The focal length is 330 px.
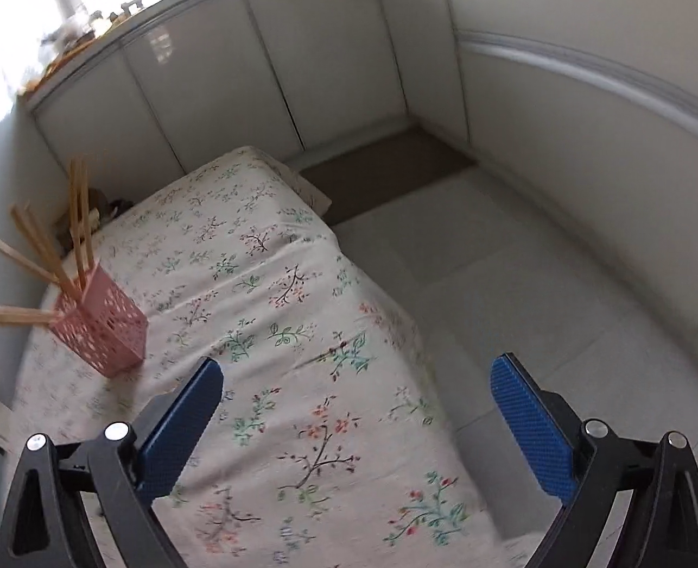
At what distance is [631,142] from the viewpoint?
0.327 meters

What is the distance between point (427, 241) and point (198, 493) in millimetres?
668

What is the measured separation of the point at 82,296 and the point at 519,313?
64.0cm

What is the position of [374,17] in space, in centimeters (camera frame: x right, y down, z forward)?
(7.4, -82.7, 80.1)

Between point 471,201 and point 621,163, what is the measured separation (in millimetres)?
436

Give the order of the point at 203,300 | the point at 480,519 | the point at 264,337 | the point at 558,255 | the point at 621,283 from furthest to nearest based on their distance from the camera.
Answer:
the point at 558,255 > the point at 621,283 > the point at 203,300 > the point at 264,337 > the point at 480,519

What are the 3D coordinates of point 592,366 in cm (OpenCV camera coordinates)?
(40.3, 14.2, 43.7)

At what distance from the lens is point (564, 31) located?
0.322 metres

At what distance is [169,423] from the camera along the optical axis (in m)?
0.073

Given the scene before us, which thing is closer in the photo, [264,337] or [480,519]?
[480,519]

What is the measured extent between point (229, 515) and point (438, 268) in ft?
1.968

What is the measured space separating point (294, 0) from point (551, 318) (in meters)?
1.049

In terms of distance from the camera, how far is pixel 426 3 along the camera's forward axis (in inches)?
23.29

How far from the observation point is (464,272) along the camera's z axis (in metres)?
0.651

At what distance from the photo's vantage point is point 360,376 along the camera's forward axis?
22.5 cm

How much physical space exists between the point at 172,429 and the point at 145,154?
1.096 metres

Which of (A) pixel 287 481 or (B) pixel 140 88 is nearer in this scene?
(A) pixel 287 481

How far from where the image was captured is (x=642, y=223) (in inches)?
14.79

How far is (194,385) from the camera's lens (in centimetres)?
9.0

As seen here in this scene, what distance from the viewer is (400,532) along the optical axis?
0.146 meters

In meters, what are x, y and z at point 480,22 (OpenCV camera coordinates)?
(0.264, -0.527, 0.485)

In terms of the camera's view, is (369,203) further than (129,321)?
Yes

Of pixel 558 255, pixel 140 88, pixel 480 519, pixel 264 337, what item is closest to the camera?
pixel 480 519
